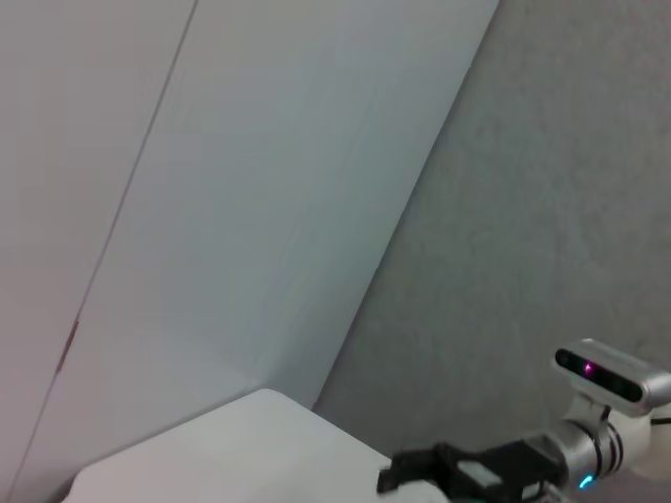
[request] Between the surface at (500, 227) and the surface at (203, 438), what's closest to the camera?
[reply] surface at (203, 438)
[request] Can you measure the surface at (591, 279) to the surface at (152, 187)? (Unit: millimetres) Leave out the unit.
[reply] 821
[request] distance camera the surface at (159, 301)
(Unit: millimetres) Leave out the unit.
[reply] 566
